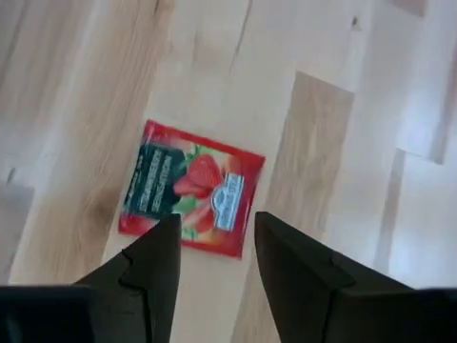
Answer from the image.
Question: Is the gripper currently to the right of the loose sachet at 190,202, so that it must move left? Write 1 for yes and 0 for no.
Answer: 1

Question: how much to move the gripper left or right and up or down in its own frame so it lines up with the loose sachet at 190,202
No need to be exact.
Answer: It's 1 cm left and 2 cm down in the gripper's frame.

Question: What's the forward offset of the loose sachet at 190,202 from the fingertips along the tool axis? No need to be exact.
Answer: About 7 cm along the axis.

